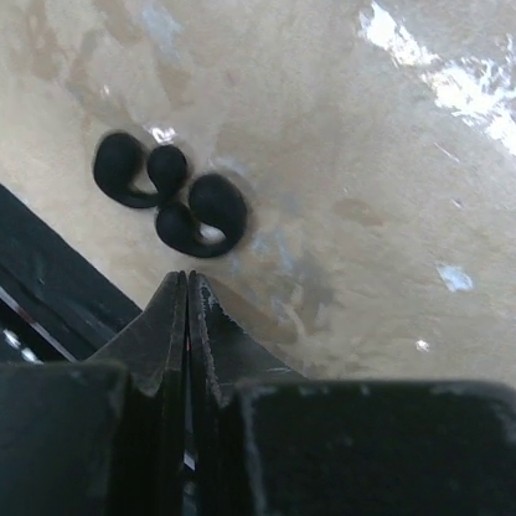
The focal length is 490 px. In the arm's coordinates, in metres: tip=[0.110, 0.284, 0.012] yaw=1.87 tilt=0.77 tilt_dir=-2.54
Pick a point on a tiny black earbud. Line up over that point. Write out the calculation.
Tiny black earbud: at (217, 205)
Where the gripper would land: (190, 282)
Gap right in the picture ≈ 0.010 m
Gap up in the picture ≈ 0.024 m
Picture right, in the arm's axes = (cos(yaw), sin(yaw)) = (cos(1.87), sin(1.87)) = (-0.295, 0.956)
Picture up, in the arm's axes = (-sin(yaw), cos(yaw)) = (-0.956, -0.295)
Move = gap right · picture right + gap up · picture up = 0.010 · (-0.295, 0.956) + 0.024 · (-0.956, -0.295) = (-0.026, 0.002) m
New position = tip + move = (0.110, 0.284) + (-0.026, 0.002) = (0.084, 0.286) m
Length of the move = √((-0.026)² + 0.002²) = 0.026 m
Lined up before moving (within 0.02 m)? 0.026 ≥ 0.02, so no
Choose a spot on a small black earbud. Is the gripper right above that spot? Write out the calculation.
Small black earbud: at (118, 161)
Where the gripper would land: (190, 282)
Gap right in the picture ≈ -0.019 m
Gap up in the picture ≈ 0.037 m
Picture right, in the arm's axes = (cos(yaw), sin(yaw)) = (cos(1.87), sin(1.87)) = (-0.295, 0.956)
Picture up, in the arm's axes = (-sin(yaw), cos(yaw)) = (-0.956, -0.295)
Move = gap right · picture right + gap up · picture up = -0.019 · (-0.295, 0.956) + 0.037 · (-0.956, -0.295) = (-0.030, -0.029) m
New position = tip + move = (0.110, 0.284) + (-0.030, -0.029) = (0.080, 0.255) m
Length of the move = √((-0.030)² + (-0.029)²) = 0.042 m
Lined up (within 0.02 m)? 0.042 ≥ 0.02, so no
